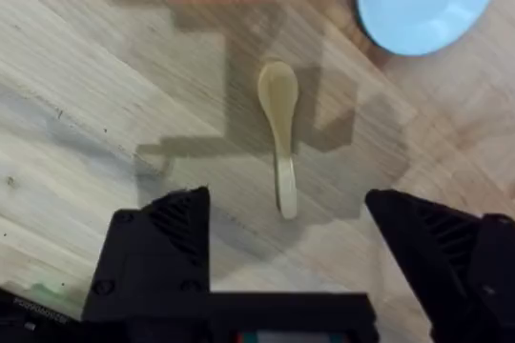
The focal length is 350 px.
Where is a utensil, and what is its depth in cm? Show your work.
Position in the image: (280, 134)
Edges: (278, 60), (278, 207)
Apparent span = 207 - 60 = 147 px
Real span ≈ 10.3 cm
Depth = focal length · real span / apparent span = 350 · 10.3 / 147 = 24.5 cm
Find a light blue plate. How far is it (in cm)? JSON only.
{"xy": [419, 14], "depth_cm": 20.2}
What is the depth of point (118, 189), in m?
0.24
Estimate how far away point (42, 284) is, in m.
0.27
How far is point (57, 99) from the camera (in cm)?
20.9
